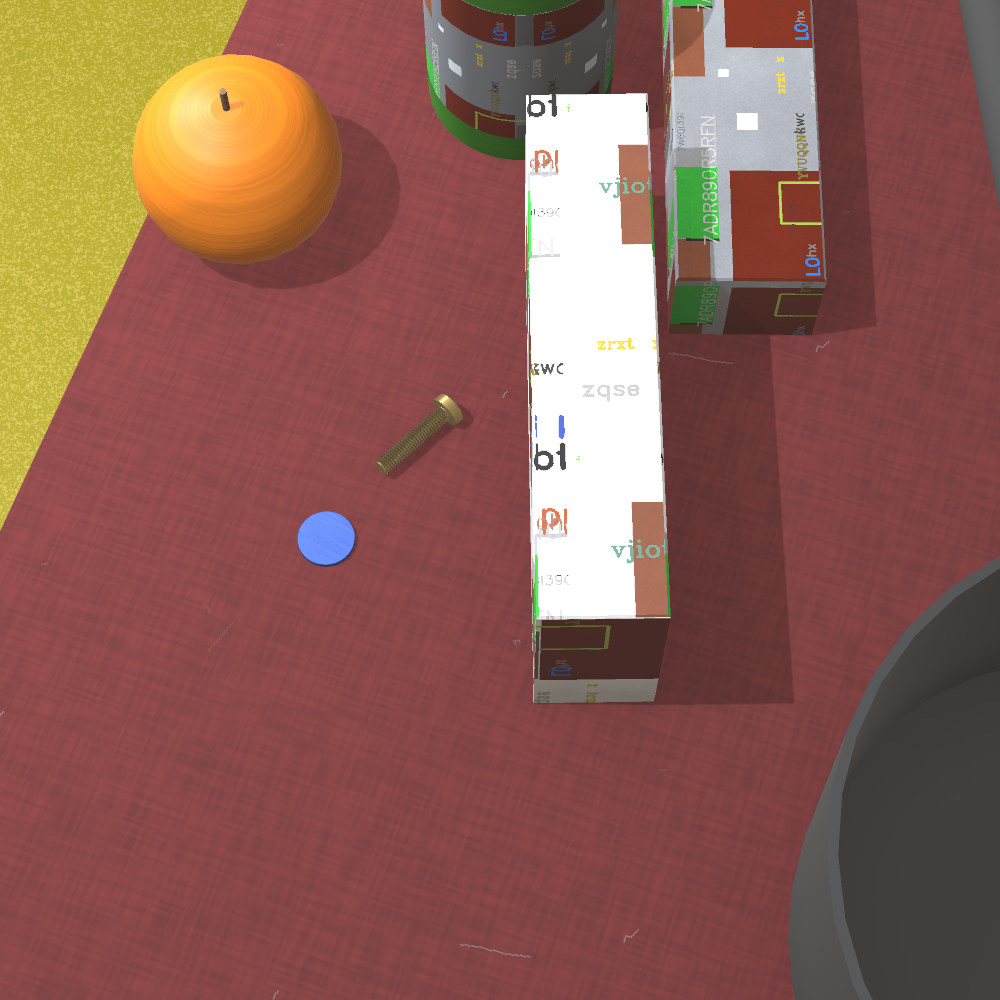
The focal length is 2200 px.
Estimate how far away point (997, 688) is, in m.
0.719
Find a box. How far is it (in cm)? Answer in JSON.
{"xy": [594, 402], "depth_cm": 67.0}
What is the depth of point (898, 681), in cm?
65.0
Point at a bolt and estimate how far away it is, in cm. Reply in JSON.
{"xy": [421, 432], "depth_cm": 75.0}
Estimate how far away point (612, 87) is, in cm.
81.2
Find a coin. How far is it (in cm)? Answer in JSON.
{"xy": [326, 539], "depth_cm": 74.2}
